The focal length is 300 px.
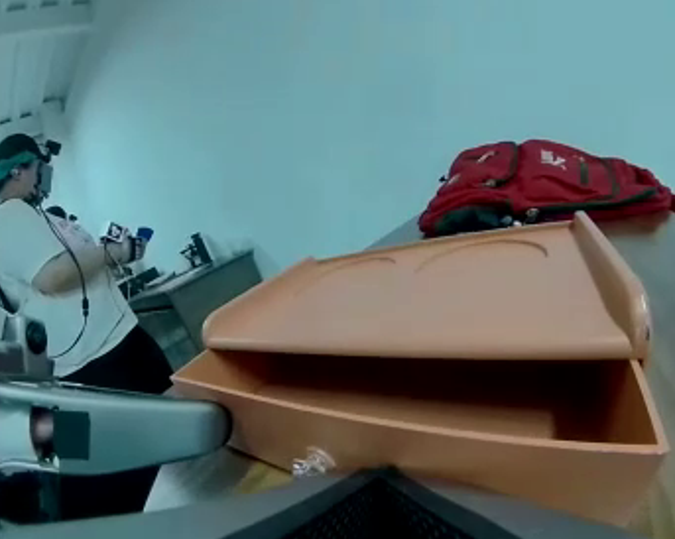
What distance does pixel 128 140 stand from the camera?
5.727ft

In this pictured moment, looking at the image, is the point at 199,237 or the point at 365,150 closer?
the point at 365,150

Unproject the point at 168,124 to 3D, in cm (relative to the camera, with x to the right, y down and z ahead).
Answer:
(-89.0, -77.8, 147.2)

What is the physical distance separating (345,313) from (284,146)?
44.31 inches

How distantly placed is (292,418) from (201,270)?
145.0 centimetres

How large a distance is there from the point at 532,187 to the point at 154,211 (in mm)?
2083

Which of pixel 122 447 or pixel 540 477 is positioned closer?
pixel 540 477

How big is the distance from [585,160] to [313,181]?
0.872 metres

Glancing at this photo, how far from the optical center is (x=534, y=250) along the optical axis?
15.4cm

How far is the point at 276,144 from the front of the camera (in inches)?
45.54

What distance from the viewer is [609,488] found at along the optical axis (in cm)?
5.3

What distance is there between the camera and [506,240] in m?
0.183

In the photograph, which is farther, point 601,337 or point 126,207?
point 126,207

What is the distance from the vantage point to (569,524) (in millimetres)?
47

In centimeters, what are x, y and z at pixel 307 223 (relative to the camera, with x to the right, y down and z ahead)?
(-11.9, -18.7, 122.2)

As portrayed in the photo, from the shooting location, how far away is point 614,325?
76 mm

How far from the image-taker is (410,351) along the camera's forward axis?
11.6 cm
